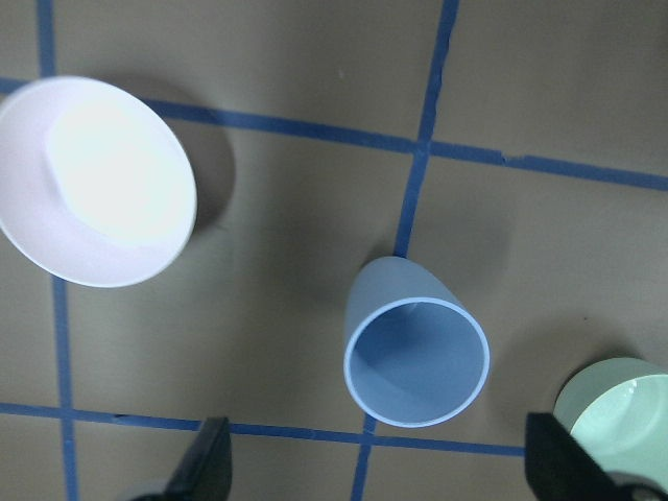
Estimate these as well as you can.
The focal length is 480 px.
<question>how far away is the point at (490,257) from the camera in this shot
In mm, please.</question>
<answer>383 mm</answer>
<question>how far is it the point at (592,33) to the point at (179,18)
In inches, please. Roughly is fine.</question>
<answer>11 in</answer>
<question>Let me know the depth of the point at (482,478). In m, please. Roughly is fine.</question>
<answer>0.45 m</answer>
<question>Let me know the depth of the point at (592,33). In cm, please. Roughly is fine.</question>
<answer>33 cm</answer>
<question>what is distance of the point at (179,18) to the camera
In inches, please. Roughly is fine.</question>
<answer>12 in</answer>
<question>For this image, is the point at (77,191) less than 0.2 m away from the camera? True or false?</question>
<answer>false</answer>
